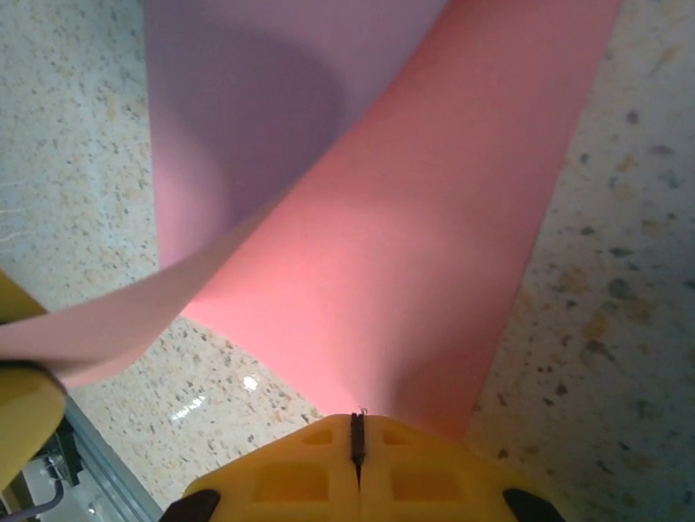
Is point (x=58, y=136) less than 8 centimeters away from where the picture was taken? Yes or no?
no
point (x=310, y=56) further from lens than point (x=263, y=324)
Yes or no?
no
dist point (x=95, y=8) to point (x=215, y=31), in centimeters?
approx. 6.0 centimeters
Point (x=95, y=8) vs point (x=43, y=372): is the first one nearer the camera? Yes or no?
no
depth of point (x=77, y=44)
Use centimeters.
approx. 14.8 centimeters
